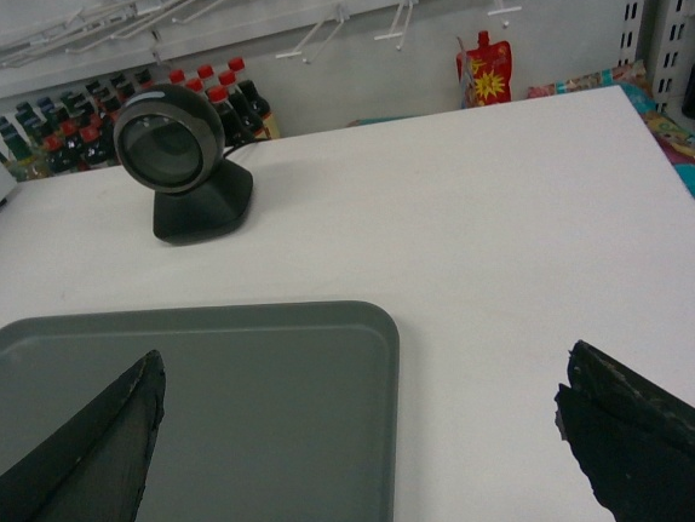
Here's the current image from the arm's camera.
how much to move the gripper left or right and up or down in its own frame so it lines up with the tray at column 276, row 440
left: 34 mm / down: 169 mm
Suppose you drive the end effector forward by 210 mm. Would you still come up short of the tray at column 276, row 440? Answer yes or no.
no
